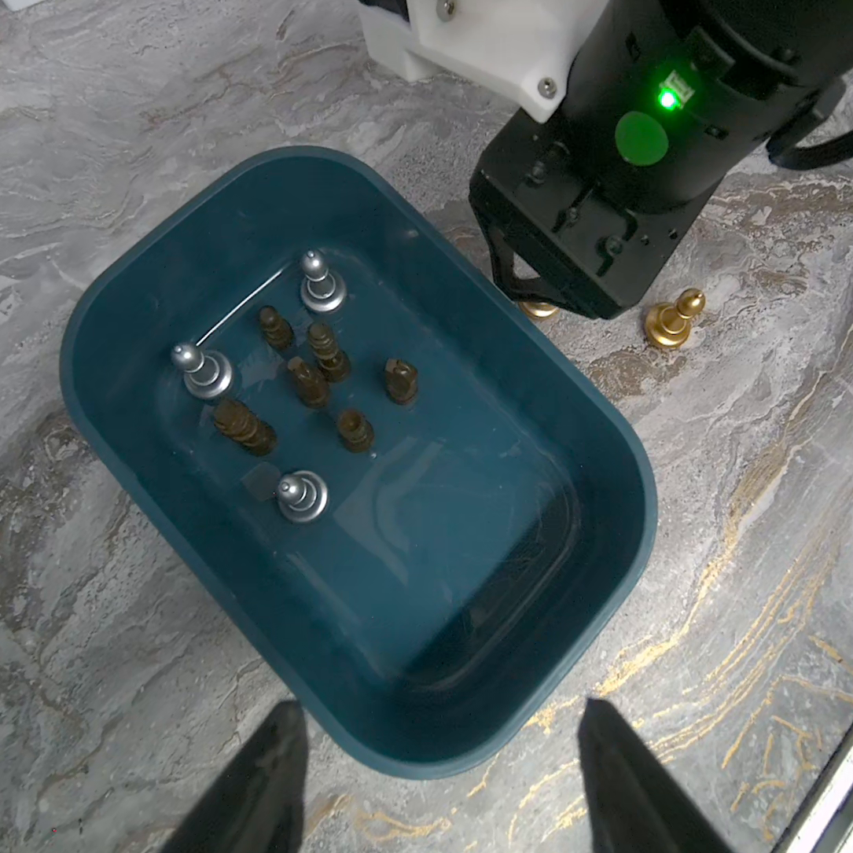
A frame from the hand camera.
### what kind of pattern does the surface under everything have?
grey marble-like swirls with some gold veins

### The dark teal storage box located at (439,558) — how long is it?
About 24.1 cm.

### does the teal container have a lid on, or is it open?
it's open at the top, with no lid on.

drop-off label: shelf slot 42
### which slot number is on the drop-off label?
the label says slot 42.

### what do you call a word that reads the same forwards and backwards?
it's called a palindrome.

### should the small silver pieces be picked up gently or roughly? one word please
gently

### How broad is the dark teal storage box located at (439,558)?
About 16.1 cm.

